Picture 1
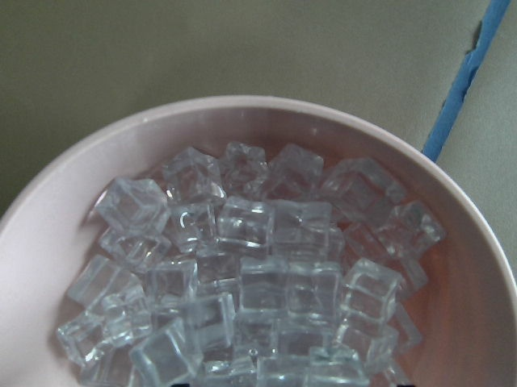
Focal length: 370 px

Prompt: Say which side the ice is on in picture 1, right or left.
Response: Left

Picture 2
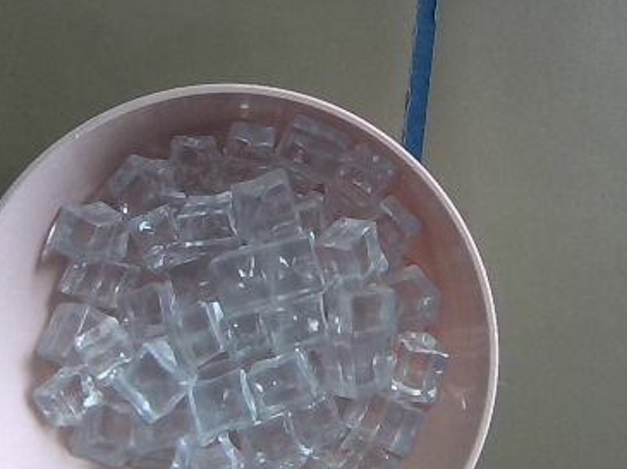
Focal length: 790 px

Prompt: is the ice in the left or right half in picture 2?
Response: Right

